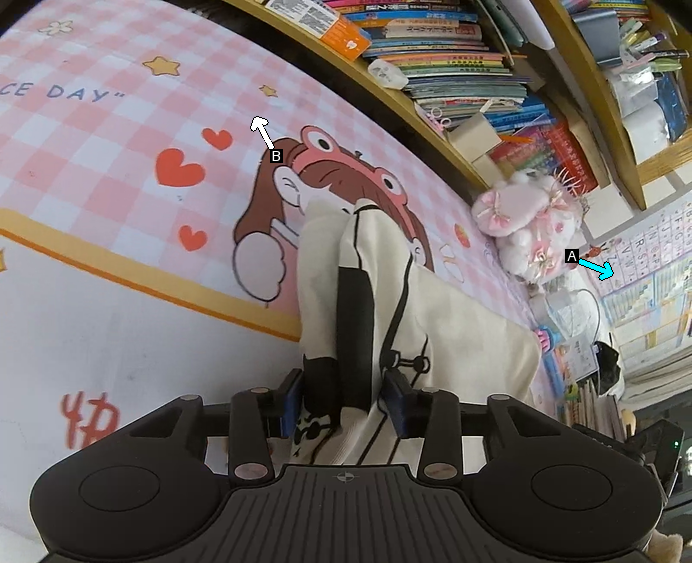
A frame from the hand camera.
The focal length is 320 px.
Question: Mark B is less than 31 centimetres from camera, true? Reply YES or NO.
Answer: YES

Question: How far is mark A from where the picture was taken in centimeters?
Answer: 102.7

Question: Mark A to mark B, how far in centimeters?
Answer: 144.4

